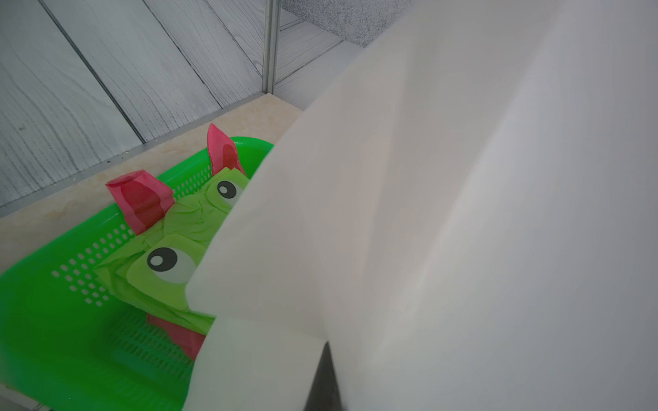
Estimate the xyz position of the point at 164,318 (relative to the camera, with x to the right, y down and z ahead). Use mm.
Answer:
(-192, 105, 255)

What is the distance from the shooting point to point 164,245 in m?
0.274

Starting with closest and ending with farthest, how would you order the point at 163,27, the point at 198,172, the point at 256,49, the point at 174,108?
the point at 198,172 < the point at 163,27 < the point at 174,108 < the point at 256,49

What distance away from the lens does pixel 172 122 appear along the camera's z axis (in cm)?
50.1

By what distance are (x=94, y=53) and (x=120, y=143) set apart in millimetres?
131

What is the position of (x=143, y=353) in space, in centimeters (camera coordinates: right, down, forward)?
(-21.5, 14.0, 25.4)

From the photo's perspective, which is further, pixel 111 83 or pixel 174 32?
pixel 174 32

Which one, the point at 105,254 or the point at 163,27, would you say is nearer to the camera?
the point at 105,254

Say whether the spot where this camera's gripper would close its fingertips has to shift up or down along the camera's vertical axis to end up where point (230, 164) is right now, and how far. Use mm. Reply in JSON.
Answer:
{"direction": "up", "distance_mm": 132}

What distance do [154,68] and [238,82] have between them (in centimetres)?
23.3

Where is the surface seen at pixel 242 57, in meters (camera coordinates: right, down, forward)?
(-0.253, -0.403, 0.615)

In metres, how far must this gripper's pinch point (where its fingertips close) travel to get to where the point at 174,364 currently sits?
0.263

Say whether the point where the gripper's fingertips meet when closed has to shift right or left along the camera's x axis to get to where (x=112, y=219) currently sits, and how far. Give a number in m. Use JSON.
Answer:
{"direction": "left", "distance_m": 0.242}

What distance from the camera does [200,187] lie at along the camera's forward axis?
1.132ft

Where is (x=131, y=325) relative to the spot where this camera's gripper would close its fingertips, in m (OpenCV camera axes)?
(-0.239, 0.066, 0.170)

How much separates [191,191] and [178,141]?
22.7cm

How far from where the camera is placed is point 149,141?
18.32 inches

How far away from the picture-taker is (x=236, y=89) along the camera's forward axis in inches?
25.27

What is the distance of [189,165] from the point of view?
1.061ft

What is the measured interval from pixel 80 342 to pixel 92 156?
1.003ft

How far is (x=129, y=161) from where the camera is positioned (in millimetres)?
413

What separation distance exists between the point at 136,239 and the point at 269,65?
62.6 centimetres

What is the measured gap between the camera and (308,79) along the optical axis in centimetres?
71.2

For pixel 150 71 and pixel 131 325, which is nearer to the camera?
pixel 131 325

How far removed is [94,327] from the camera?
0.246 m

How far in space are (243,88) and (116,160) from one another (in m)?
0.378

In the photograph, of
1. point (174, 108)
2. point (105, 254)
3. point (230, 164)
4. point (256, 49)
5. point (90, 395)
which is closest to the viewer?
point (90, 395)
